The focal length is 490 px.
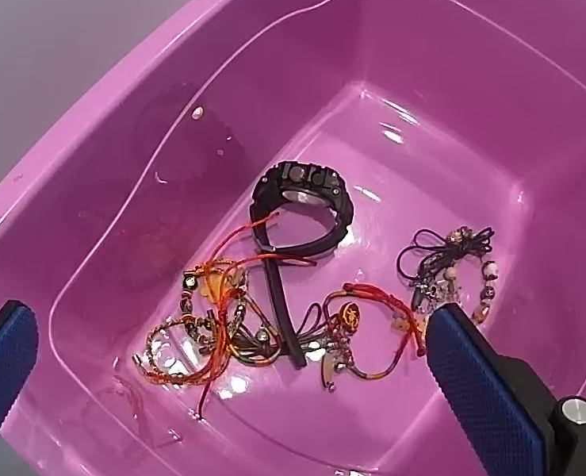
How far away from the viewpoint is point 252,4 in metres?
0.21

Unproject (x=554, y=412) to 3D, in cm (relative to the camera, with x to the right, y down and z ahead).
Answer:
(4.7, 3.2, 7.4)

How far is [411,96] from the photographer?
1.263 ft

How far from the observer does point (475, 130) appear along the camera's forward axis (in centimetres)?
37.4

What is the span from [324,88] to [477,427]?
0.31 m

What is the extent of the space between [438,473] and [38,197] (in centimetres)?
25.4

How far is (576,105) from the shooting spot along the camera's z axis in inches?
11.64

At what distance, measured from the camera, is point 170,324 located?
31.5cm

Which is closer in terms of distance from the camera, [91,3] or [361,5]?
[91,3]

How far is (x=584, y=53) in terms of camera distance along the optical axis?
0.865 ft

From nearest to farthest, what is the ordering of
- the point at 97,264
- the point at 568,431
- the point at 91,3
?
1. the point at 568,431
2. the point at 97,264
3. the point at 91,3

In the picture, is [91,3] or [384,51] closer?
[91,3]

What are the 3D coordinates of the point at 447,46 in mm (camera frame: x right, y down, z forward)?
(117, -135, 326)

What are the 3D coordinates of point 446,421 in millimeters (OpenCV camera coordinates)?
(104, 123, 298)

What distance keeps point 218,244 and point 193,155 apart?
0.330 ft

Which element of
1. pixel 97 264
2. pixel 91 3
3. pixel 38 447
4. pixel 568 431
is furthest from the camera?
pixel 91 3

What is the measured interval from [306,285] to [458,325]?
235mm

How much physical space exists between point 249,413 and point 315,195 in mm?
148

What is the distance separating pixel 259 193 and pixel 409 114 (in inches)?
6.27

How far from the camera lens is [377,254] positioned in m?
0.35

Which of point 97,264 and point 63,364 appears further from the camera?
point 97,264

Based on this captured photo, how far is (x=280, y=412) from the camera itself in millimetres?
305

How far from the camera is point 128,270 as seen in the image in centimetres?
25.2
